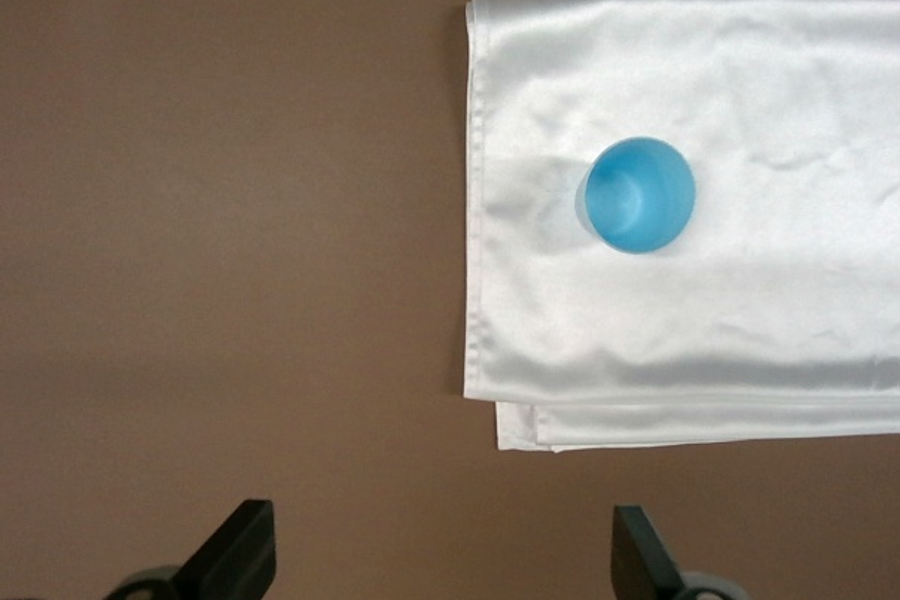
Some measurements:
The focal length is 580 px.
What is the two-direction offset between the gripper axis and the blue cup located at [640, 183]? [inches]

The sideways and vertical offset from the gripper's axis to the blue cup located at [640, 183] is 5.4 inches to the right and 5.4 inches up.

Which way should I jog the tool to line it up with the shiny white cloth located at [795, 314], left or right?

Right!

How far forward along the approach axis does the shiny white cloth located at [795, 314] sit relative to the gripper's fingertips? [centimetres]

I'd say 31.7 centimetres.

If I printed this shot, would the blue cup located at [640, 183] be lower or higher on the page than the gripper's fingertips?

In the shot, the blue cup located at [640, 183] appears higher than the gripper's fingertips.

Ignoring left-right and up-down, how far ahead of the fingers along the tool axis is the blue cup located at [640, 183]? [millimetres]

306 millimetres.

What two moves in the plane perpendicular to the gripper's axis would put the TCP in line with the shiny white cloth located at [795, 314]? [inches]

Go 10.7 inches to the right and 1.3 inches up.

